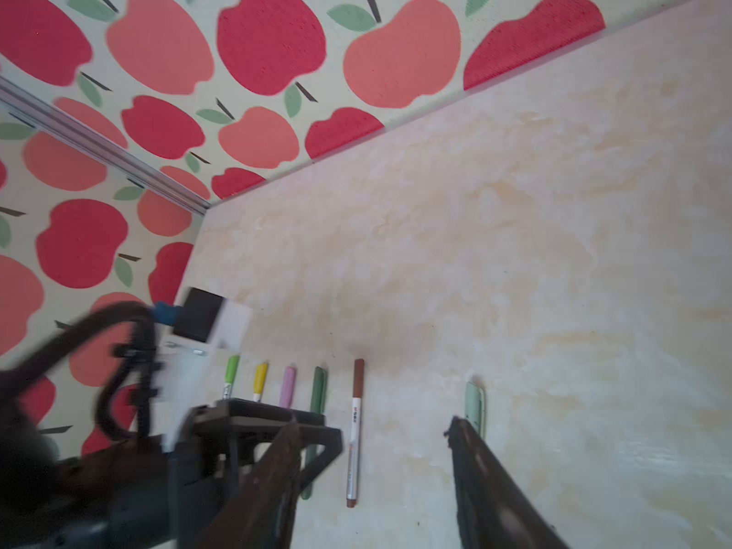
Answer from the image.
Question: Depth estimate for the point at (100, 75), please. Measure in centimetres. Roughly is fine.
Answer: 56 cm

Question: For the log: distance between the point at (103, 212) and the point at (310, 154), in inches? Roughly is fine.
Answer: 19 in

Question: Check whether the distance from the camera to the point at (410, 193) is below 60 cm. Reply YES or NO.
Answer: YES

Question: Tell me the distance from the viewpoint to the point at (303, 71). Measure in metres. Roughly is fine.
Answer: 0.50 m

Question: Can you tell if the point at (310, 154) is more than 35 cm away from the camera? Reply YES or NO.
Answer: YES

